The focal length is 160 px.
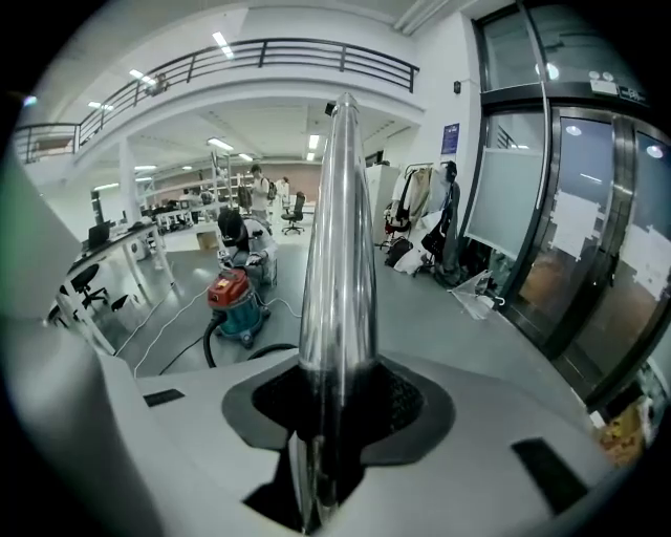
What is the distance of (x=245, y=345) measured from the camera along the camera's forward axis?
0.91 meters

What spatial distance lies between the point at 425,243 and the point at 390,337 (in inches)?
53.41

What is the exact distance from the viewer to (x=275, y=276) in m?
1.72

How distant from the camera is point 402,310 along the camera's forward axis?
4.875 ft

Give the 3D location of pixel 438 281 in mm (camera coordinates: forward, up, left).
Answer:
(2047, -152, -1404)

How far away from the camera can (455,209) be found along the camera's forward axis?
66.12 inches

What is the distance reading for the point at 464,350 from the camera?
1040 millimetres

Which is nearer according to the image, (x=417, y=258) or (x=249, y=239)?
(x=249, y=239)

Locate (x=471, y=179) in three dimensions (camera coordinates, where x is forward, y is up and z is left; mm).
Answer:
(1665, 1276, -1839)

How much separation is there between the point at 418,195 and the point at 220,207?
3251 millimetres

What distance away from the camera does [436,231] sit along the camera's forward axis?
1846 mm

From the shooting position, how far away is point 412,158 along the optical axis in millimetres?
2493

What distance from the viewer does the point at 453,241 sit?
177.3cm

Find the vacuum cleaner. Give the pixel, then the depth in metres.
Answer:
(239, 299), 0.884 metres

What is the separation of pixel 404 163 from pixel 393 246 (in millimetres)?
1980

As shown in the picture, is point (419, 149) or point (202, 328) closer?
point (202, 328)

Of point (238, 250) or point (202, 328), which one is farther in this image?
point (238, 250)

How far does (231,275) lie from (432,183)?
2323 mm
